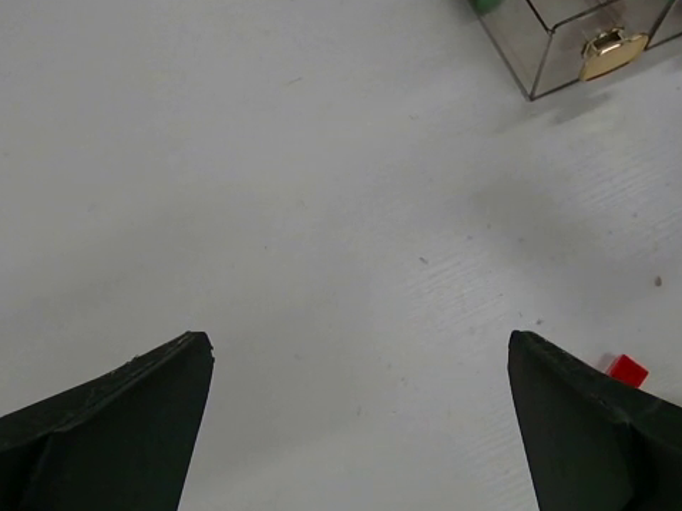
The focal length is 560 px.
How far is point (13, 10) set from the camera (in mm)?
417

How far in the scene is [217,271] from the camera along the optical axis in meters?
0.334

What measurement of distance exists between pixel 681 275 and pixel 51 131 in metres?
0.399

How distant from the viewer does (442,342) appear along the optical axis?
30.3 cm

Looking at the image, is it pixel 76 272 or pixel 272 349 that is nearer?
pixel 272 349

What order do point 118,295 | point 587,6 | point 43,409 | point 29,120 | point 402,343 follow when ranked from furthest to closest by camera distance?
1. point 29,120
2. point 587,6
3. point 118,295
4. point 402,343
5. point 43,409

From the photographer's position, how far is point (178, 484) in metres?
0.128

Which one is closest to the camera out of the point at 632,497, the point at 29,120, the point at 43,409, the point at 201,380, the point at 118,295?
the point at 632,497

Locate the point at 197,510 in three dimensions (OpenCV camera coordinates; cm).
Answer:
(-7.6, 13.5, 29.2)

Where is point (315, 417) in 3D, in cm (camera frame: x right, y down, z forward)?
(-1.4, 8.8, 29.9)

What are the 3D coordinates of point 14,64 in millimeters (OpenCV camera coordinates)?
(-223, -131, 401)

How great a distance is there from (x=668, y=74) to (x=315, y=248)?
245 mm

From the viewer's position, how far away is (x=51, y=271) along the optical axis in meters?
0.347

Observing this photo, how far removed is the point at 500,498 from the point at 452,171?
0.610 ft

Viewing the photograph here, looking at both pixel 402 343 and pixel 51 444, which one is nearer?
pixel 51 444

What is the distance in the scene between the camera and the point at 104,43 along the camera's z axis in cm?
39.8

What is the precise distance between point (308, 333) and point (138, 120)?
0.183 metres

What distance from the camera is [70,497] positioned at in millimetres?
85

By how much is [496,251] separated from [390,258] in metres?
0.061

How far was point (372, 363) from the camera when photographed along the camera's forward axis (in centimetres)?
30.5

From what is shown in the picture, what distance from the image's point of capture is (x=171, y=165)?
0.360 metres

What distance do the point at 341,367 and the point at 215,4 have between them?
10.47 inches

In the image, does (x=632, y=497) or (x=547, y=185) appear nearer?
(x=632, y=497)
